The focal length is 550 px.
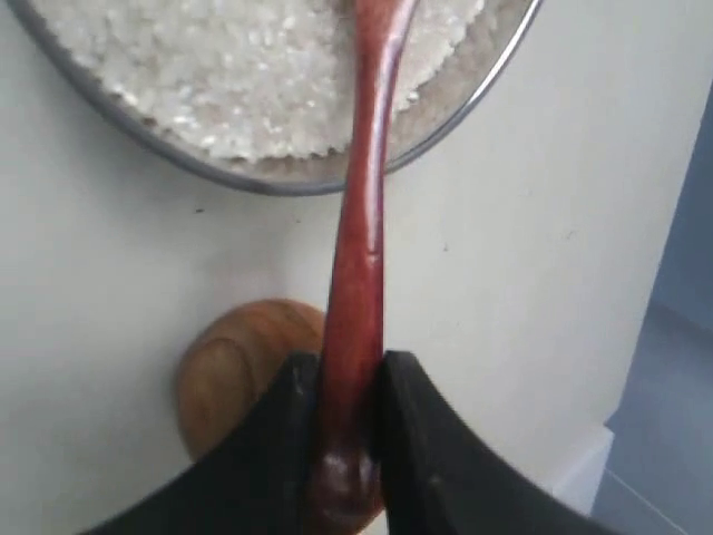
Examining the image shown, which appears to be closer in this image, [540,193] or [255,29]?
[255,29]

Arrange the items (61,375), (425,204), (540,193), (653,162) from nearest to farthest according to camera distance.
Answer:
(61,375), (425,204), (540,193), (653,162)

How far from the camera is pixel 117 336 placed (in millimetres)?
192

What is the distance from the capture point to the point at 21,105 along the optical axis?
141 mm

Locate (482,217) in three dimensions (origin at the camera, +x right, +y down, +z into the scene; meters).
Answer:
(0.073, -0.016, 0.312)

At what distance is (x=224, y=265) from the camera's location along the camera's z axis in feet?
0.681

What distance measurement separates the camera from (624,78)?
34.3 cm

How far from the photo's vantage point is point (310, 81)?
124 millimetres

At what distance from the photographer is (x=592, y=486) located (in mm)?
853

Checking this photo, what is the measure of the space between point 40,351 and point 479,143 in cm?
20.9

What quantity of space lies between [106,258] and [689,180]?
2.713 feet

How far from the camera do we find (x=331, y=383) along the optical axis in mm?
106

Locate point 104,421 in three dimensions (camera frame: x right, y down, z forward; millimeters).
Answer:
(-93, 66, 206)

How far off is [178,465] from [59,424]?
0.214 ft

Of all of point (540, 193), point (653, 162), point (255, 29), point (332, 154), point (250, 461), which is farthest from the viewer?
point (653, 162)

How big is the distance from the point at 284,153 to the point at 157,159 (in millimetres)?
60

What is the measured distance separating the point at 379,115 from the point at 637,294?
545mm

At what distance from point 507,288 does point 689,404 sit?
91.4 centimetres

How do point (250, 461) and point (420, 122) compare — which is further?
point (420, 122)

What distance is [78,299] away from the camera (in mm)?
177

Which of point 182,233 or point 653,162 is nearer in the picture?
point 182,233

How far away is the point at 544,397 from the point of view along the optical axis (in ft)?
1.744

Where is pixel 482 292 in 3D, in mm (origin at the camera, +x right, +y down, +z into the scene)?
(82, 30, 354)
